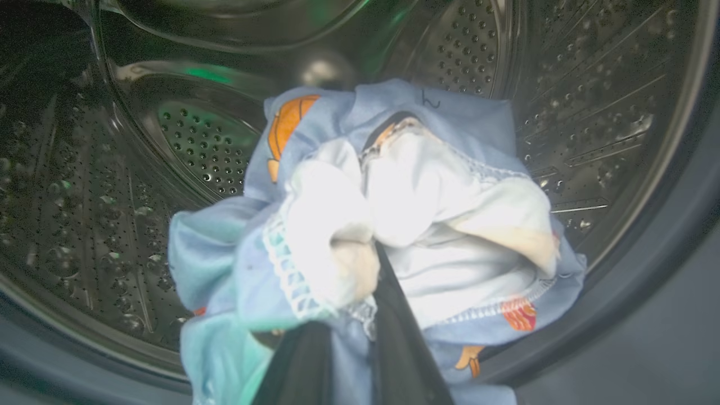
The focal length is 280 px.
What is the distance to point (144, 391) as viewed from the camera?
159 millimetres

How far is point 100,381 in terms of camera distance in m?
0.148
